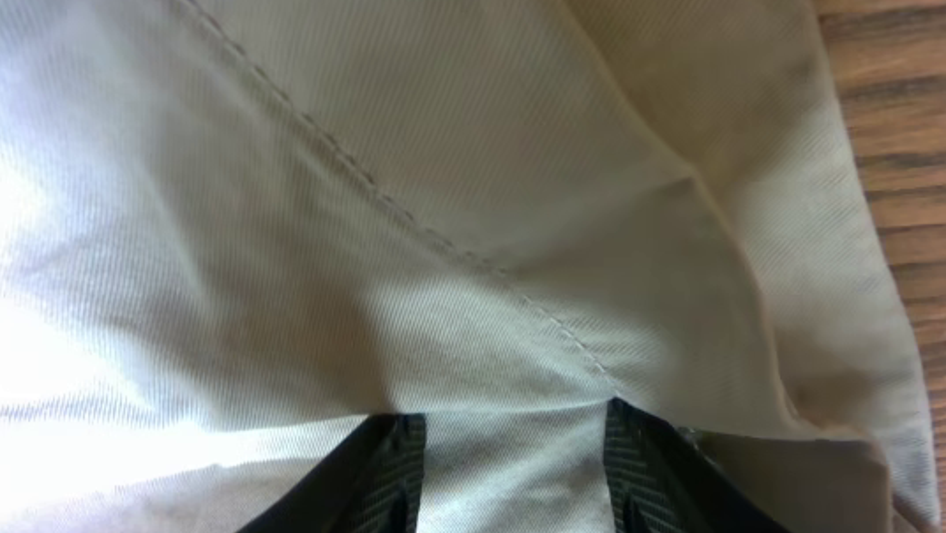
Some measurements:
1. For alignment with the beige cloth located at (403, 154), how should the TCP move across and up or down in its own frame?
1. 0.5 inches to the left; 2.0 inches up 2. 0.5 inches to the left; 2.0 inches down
1. 0.5 inches to the left; 2.0 inches up
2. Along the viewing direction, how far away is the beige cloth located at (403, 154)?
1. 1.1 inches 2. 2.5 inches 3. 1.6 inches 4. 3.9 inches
2. 2.5 inches
